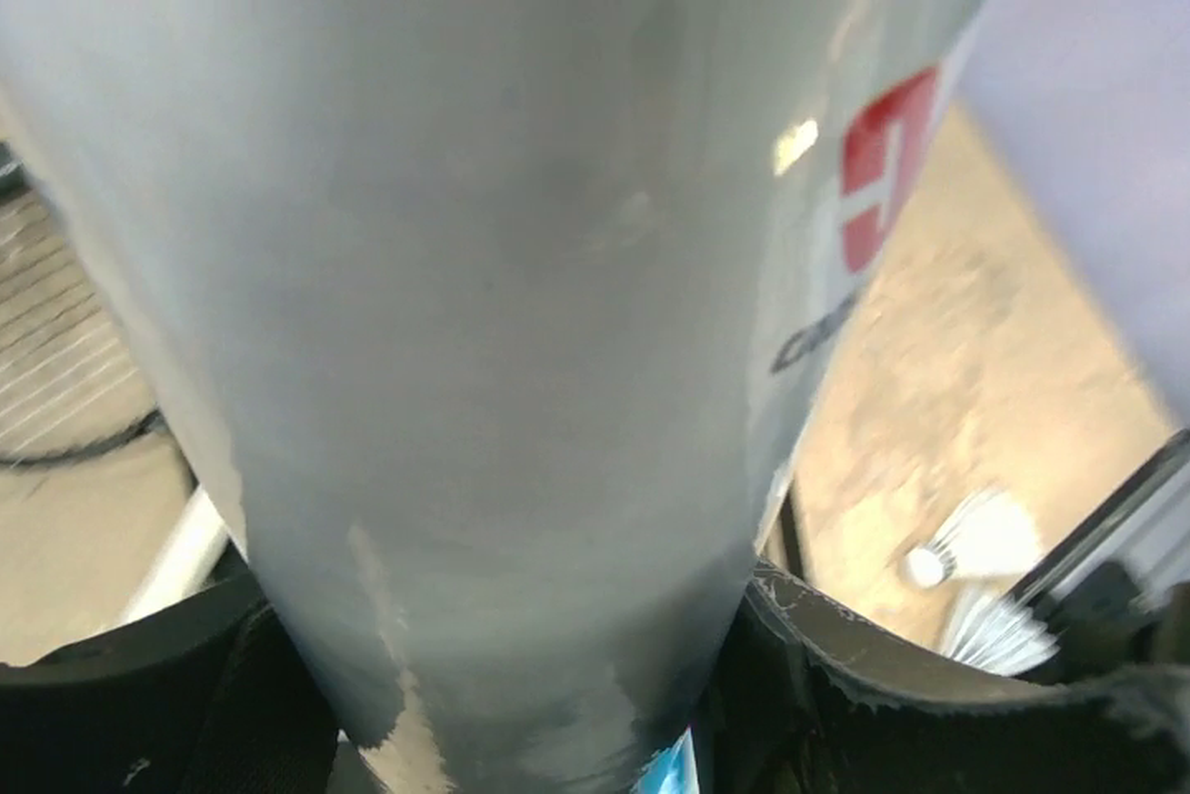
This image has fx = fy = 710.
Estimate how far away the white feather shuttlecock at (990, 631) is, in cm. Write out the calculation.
Physical size ~ 7.3 cm
Edges: (951, 615), (1051, 658)
Size in the image = sqrt((1051 - 951)**2 + (658 - 615)**2) = 109 px
Depth = focal length * physical size / size in the image = 710 * 7.3 / 109 = 47.6 cm
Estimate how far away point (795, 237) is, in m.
0.055
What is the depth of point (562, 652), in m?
0.078
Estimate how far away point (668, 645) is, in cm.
8.6
